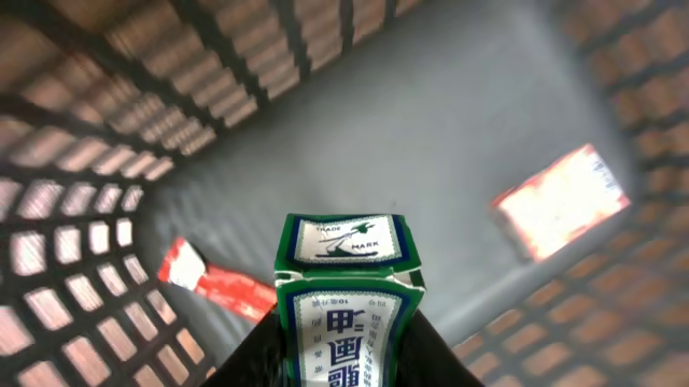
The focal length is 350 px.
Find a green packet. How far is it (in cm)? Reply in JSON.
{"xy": [350, 286], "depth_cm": 7.0}
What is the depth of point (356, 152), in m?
0.27
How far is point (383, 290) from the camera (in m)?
0.07
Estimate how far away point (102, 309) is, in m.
0.21
